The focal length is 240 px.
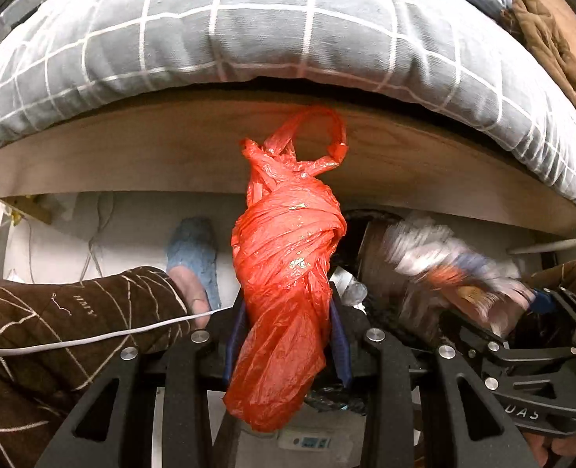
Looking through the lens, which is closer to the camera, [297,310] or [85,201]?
[297,310]

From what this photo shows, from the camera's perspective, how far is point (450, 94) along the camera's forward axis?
0.349 feet

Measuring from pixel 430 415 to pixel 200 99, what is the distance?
0.216m

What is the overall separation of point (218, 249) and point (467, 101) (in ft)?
1.673

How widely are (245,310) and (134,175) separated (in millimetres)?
262

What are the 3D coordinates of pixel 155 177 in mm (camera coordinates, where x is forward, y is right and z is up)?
(263, -165, 71)

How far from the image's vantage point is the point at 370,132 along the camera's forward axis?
0.185 m

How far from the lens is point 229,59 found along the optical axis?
100 millimetres

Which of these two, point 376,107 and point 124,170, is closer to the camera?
point 376,107

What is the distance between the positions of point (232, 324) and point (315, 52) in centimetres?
13.1

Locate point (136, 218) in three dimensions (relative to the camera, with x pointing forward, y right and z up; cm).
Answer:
(52.6, -38.2, 3.9)

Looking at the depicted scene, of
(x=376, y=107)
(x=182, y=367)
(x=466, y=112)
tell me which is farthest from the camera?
(x=376, y=107)

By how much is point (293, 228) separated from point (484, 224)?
33.84 inches

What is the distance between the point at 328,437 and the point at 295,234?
595mm

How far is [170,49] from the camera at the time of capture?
0.304 feet

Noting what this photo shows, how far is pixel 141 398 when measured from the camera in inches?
1.96

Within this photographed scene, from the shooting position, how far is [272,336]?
78 millimetres

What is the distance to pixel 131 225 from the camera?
521mm

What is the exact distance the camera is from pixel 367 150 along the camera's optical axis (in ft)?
0.684

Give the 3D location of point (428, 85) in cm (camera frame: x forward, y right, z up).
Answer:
(10.6, 8.4, 8.8)

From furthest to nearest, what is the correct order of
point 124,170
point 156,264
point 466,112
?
point 156,264 → point 124,170 → point 466,112

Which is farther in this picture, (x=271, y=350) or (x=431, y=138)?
(x=431, y=138)

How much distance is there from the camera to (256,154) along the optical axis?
122 mm
